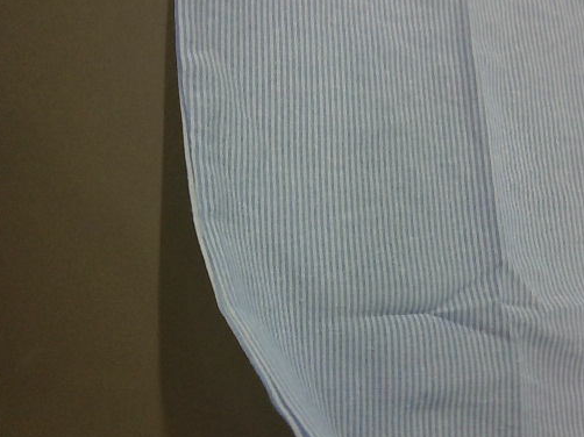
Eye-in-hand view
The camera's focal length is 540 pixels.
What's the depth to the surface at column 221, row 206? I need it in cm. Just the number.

20.6

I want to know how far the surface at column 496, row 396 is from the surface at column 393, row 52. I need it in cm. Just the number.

14.9

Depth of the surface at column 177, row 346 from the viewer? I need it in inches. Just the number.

7.6

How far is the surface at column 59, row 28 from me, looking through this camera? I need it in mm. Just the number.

206

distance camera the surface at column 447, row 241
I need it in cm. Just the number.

22.4

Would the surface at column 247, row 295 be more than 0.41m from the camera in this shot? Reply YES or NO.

NO

